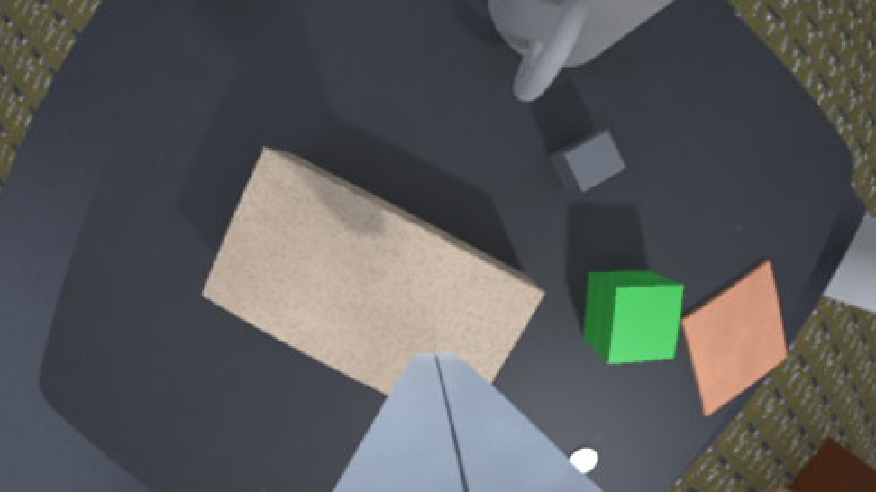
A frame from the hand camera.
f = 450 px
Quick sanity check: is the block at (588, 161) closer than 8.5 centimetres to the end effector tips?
Nope

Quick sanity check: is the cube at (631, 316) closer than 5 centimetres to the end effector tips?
Nope

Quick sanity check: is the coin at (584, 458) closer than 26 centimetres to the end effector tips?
Yep

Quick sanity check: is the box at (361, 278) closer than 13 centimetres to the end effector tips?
Yep

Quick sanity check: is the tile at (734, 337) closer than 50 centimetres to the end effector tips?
Yep

